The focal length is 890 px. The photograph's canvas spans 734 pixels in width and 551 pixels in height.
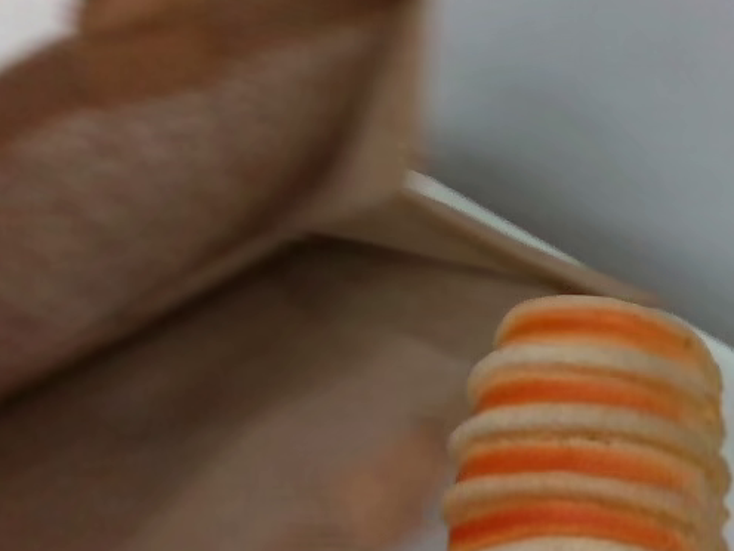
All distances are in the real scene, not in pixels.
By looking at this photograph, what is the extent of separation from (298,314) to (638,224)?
174 millimetres

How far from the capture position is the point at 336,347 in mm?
393

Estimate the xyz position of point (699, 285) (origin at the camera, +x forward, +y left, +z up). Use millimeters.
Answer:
(432, -160, -5)

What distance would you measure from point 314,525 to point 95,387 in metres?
0.125

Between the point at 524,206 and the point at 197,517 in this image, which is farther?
the point at 524,206

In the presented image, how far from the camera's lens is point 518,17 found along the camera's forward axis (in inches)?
16.41

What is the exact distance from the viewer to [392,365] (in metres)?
0.382

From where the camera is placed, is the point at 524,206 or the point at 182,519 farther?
the point at 524,206

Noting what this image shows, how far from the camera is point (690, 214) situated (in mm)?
414

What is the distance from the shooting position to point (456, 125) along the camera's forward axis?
50.4 cm

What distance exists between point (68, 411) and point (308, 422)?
0.106 m

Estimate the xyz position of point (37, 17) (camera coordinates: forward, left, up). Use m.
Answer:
(0.663, 0.240, 0.189)

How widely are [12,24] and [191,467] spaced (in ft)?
1.433

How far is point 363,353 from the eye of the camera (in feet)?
1.273

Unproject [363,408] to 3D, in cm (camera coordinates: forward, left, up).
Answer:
(36.8, 0.1, -5.4)

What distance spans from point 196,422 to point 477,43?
230 mm

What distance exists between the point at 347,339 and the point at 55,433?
12.8 centimetres

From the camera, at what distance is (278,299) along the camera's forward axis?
1.374 ft

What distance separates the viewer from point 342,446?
35.6 cm

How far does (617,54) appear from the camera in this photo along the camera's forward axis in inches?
15.26
